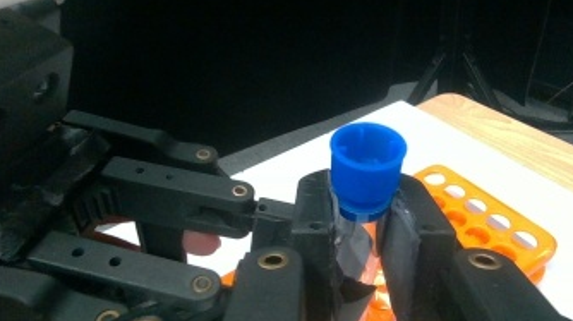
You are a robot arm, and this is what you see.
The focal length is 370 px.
Prompt: Tell me the distance between the camera and the blue cap at 367,145.
(A) 7.2 cm (B) 1.6 cm (C) 3.3 cm (D) 0.7 cm
Response: (A)

Prompt: Width of the blue cap at 367,145 please.
Response: 1.3 cm.

